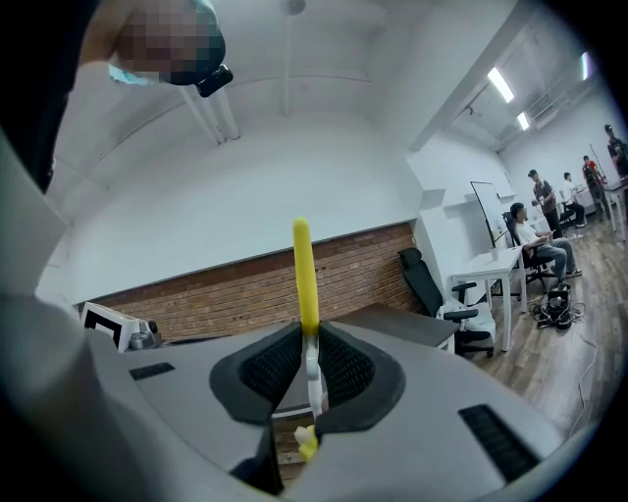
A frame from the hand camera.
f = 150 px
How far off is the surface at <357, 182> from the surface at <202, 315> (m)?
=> 1.90 metres.
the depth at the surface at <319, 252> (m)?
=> 1.31 metres.
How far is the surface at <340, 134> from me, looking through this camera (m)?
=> 1.45 metres.
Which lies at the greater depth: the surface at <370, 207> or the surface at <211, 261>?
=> The surface at <370, 207>.
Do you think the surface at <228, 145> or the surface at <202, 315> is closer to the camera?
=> The surface at <202, 315>.
